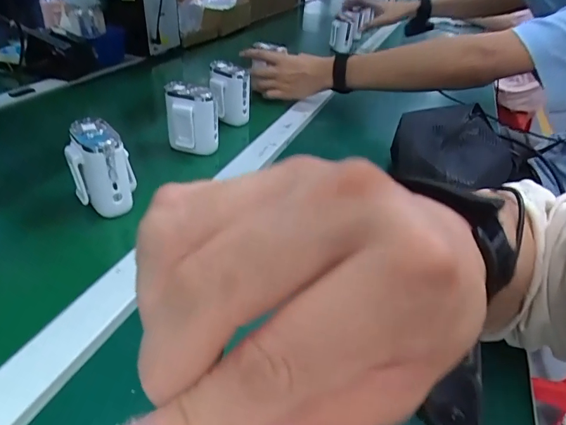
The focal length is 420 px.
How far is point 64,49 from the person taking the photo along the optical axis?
73.7 cm

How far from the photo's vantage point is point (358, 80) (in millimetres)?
720

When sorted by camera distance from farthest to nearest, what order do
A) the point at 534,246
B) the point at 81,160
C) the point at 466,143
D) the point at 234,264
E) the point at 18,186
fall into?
the point at 18,186 → the point at 466,143 → the point at 81,160 → the point at 534,246 → the point at 234,264

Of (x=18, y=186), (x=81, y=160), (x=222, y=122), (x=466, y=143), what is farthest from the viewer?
(x=18, y=186)

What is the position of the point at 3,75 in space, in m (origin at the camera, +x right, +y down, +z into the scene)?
(-0.529, -0.258, 0.786)

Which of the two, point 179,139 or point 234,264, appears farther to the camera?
point 179,139

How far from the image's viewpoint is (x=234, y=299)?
8.8cm

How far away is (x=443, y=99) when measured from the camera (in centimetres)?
75.1

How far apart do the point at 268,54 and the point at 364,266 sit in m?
0.727

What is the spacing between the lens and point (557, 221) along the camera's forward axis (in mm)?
267

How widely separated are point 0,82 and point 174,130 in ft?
1.587

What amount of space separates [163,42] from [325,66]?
1.458ft

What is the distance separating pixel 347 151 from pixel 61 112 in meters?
0.526

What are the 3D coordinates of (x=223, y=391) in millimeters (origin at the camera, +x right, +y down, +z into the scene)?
(-13, 40, 93)

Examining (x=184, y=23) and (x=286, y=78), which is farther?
(x=184, y=23)

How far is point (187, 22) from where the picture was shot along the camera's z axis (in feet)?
3.360

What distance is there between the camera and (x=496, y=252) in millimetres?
164

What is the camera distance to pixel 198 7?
1.028 meters

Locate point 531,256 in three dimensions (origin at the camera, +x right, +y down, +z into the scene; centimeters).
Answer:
(15.9, 2.8, 26.6)

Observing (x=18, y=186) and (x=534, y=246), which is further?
(x=18, y=186)

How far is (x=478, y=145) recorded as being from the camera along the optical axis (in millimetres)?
493

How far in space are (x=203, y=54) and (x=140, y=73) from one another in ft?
0.594

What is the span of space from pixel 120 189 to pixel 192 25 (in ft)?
2.518
